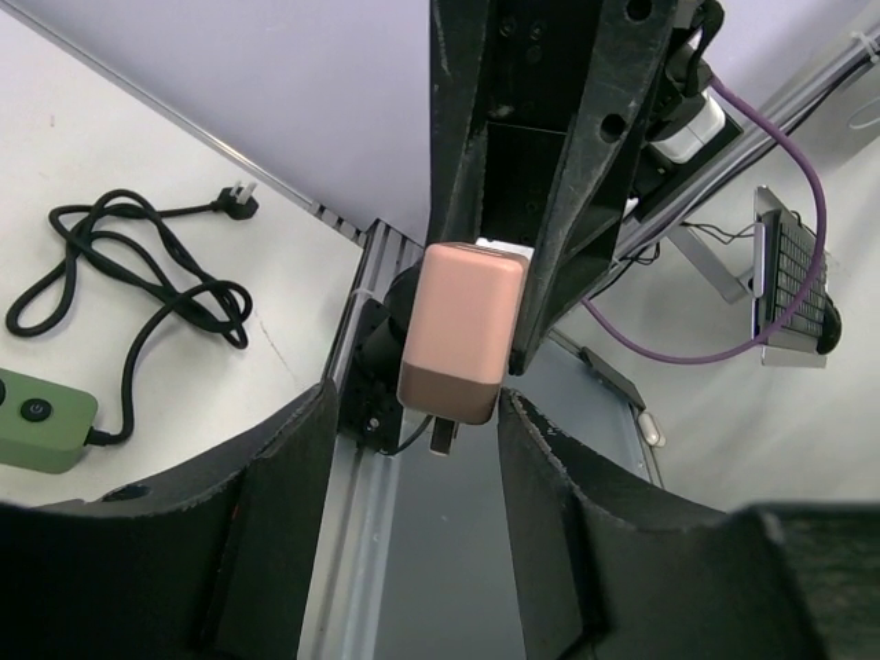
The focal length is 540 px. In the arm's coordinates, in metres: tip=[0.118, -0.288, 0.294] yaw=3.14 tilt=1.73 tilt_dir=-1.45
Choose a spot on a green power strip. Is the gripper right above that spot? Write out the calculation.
Green power strip: pixel (47, 418)
Going straight down, the gripper lands at: (416, 397)
Error right in the image ≈ -0.108 m
Error up in the image ≈ 0.112 m (as if seen from straight overhead; perspective puts the point's pixel below the landing spot)
Image right, in the arm's axes = (cos(yaw), sin(yaw)) = (cos(3.14), sin(3.14)) = (-1.000, 0.002)
Image up, in the arm's axes = (-sin(yaw), cos(yaw)) = (-0.002, -1.000)
Move = error right × image right + error up × image up = -0.108 × (-1.000, 0.002) + 0.112 × (-0.002, -1.000) = (0.108, -0.112) m
New position = tip + move = (0.118, -0.288) + (0.108, -0.112) = (0.226, -0.400) m
Length of the move = √(0.108² + (-0.112)²) = 0.156 m
Lined up (within 0.02 m)? 0.156 ≥ 0.02, so no
